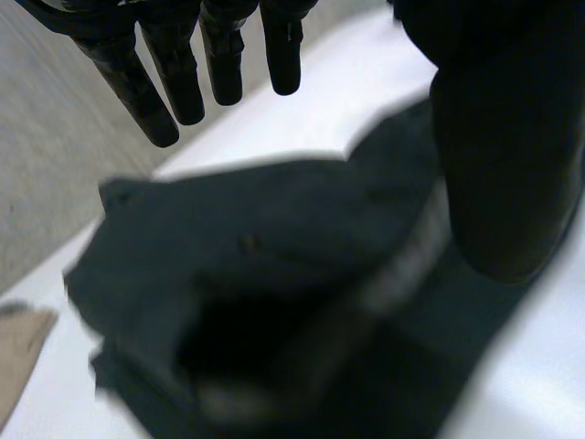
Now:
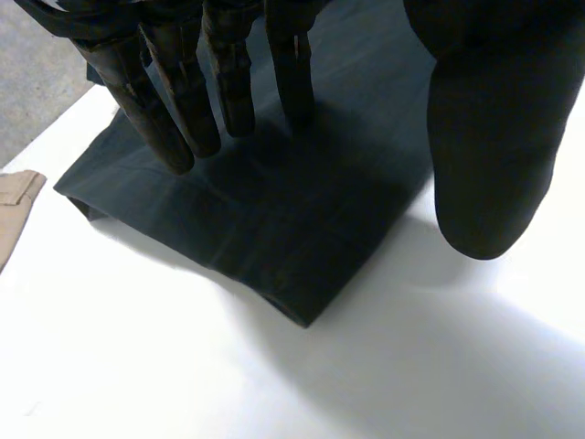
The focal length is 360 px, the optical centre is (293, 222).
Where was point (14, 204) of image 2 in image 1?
[25, 350]
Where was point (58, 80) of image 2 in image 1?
[82, 201]
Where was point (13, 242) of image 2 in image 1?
[17, 396]
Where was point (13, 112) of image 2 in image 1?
[36, 231]
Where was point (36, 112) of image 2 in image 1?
[57, 231]
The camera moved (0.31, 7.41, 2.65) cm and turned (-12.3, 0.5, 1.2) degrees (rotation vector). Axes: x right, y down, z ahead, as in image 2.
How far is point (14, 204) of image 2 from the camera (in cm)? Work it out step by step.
Same point in image 1: (25, 350)
Lens distortion: small
Corrected for the turn = (25, 350) rotated by (12.3, -0.5, -1.2) degrees = (36, 274)
Shift in y = 274 − 204 = 70 px
Pixels from centre = 274 − 222 = 52 px
Depth = (focal length × move down − pixels from centre × move ahead) / shift = (360 × 7.41 − 52 × 2.65) / 70 = (2667.6 − 137.8) / 70 = 2529.8 / 70 = 36.1 cm
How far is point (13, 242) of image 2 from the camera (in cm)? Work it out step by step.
Same point in image 1: (17, 396)
Lens distortion: small
Corrected for the turn = (17, 396) rotated by (12.3, -0.5, -1.2) degrees = (36, 314)
Shift in y = 314 − 242 = 72 px
Pixels from centre = 314 − 222 = 92 px
Depth = (focal length × move down − pixels from centre × move ahead) / shift = (360 × 7.41 − 92 × 2.65) / 72 = (2667.6 − 243.8) / 72 = 2423.8 / 72 = 33.7 cm
